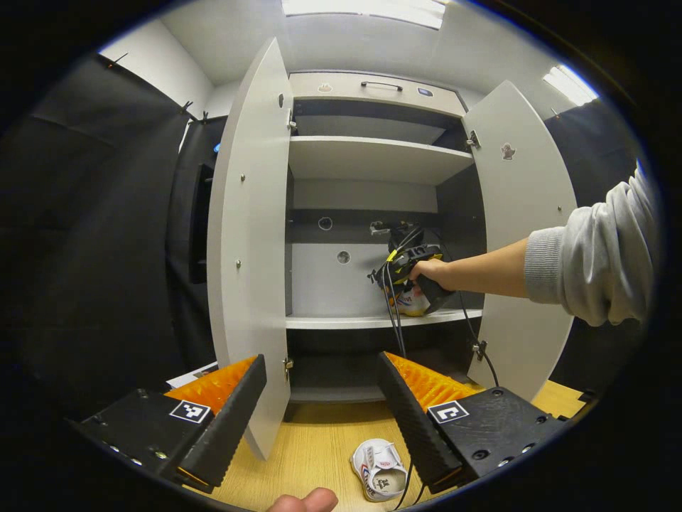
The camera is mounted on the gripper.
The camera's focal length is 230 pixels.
Prompt: Range to the shoe cabinet near 371,161, in mm?
Response: 537

Prompt: Range to the surface at 263,240, in mm?
Response: 287

Prompt: Range to the surface at 410,328, in mm?
Response: 725

Prompt: Range to the surface at 313,202, in mm?
Response: 673

Prompt: Range to the surface at 170,168, in mm?
Response: 663

